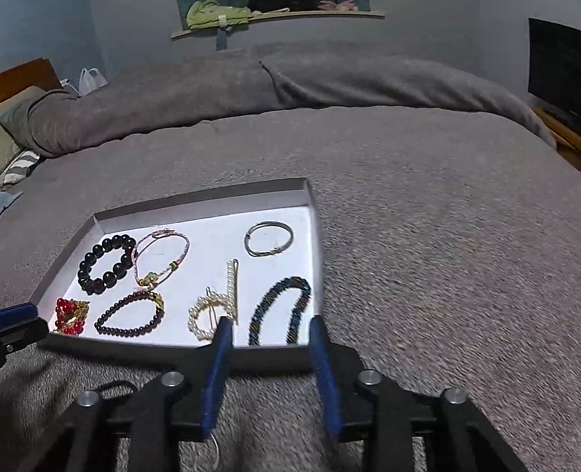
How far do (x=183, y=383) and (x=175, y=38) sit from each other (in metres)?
2.407

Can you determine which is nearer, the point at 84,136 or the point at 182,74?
the point at 84,136

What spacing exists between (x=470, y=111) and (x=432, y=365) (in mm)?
690

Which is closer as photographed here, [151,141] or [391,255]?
[391,255]

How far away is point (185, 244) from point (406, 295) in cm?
22.1

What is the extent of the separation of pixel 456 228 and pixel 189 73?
3.428ft

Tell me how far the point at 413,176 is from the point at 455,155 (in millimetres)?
124

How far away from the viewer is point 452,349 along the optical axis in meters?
0.161

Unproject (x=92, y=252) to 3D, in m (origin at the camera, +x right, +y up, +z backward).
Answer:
(-0.244, -0.016, -0.292)

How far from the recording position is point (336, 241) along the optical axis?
26.3cm

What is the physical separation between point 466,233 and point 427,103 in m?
0.496

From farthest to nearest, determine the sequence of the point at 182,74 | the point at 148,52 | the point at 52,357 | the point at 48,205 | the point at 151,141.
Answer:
1. the point at 148,52
2. the point at 182,74
3. the point at 151,141
4. the point at 48,205
5. the point at 52,357

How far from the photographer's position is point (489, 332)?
0.164 metres

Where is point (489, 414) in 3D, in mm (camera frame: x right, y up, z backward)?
(128, -106, -119)

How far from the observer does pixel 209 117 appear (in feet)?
2.153

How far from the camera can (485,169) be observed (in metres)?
0.348

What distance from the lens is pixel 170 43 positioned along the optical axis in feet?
5.579

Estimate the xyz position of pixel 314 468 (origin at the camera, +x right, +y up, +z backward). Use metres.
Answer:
(0.016, -0.124, -0.116)

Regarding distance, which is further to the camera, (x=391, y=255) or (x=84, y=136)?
(x=84, y=136)

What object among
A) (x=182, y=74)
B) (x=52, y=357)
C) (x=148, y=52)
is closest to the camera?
(x=52, y=357)

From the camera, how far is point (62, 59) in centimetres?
120.3

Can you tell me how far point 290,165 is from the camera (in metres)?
0.400

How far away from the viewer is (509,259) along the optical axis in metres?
0.213
